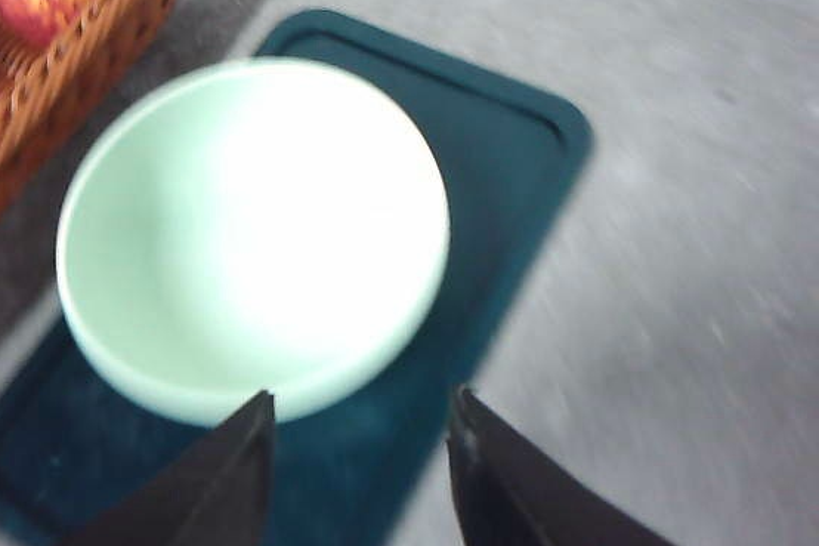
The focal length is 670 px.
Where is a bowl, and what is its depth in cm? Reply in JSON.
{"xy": [252, 234], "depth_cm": 27.7}
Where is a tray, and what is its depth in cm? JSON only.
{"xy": [61, 446], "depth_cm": 26.4}
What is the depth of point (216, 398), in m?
0.211
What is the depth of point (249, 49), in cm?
33.3
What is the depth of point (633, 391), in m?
0.255
